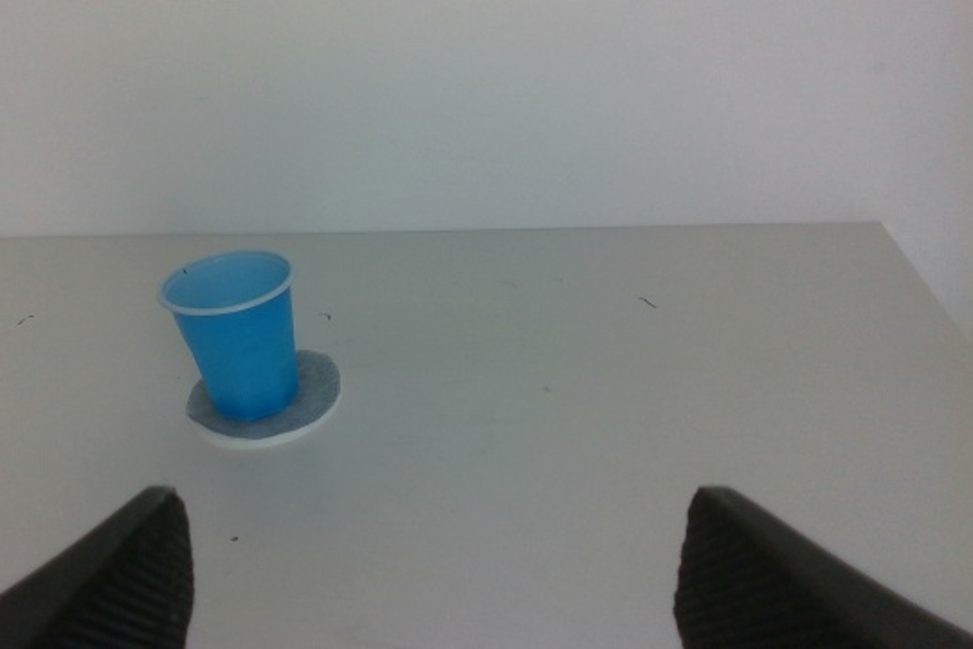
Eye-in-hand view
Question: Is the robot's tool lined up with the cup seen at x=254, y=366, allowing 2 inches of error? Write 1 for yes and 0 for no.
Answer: 0

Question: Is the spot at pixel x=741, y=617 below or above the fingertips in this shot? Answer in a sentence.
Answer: The spot at pixel x=741, y=617 appears below the fingertips in the shot.

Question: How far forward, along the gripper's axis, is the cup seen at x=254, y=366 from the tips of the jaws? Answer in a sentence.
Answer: Counting only the direction the gripper points, the cup seen at x=254, y=366 is ahead of the jaw tips by 28.8 centimeters.

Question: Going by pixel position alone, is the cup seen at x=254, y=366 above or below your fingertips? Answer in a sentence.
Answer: The cup seen at x=254, y=366 appears above the fingertips in the picture.

